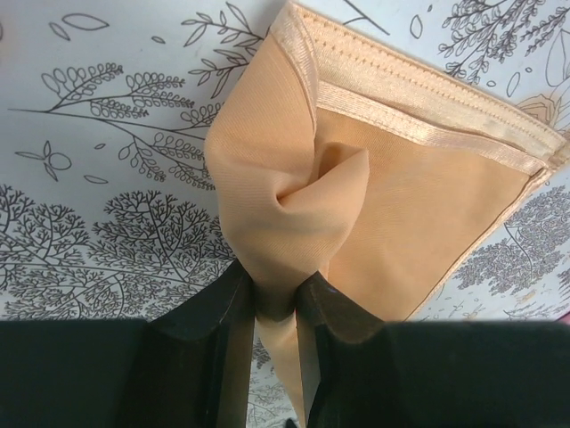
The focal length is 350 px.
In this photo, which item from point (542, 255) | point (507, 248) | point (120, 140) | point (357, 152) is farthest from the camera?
point (542, 255)

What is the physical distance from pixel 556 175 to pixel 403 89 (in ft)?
0.427

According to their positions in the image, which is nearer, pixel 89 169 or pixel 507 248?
pixel 89 169

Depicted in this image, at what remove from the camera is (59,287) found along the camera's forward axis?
0.430ft

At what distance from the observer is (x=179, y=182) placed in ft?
0.384

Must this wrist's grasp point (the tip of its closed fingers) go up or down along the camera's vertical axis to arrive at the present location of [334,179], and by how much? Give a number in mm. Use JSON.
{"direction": "up", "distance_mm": 31}

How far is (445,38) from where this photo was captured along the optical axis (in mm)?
112

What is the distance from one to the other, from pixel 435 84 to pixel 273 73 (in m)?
0.061

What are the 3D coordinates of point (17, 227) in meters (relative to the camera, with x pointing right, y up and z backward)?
(-0.083, -0.003, -0.109)

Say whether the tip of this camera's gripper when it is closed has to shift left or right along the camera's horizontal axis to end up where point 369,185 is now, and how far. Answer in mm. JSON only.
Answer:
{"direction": "right", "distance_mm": 40}

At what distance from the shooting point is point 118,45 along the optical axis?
0.086 metres

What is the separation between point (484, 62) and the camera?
123mm

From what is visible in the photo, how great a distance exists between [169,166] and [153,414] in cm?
9.0

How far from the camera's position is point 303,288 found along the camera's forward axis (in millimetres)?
100

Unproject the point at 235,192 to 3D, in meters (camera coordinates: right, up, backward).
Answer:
(-0.013, 0.007, -0.104)

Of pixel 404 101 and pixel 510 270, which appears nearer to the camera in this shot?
pixel 404 101

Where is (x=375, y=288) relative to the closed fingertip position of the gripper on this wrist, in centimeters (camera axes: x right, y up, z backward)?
(6.0, -2.5, -6.2)

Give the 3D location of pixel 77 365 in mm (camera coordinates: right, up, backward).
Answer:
(-18, -13, -31)

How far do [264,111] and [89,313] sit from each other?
11.3 centimetres

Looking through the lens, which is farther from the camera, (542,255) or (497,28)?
(542,255)

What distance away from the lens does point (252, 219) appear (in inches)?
4.25

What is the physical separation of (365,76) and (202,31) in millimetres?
52

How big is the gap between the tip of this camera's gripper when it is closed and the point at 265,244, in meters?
0.038

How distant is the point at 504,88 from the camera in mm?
134

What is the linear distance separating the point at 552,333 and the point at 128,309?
15.2cm

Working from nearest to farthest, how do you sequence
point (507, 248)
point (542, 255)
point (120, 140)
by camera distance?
point (120, 140) < point (507, 248) < point (542, 255)

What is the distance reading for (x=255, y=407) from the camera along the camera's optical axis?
0.273 metres
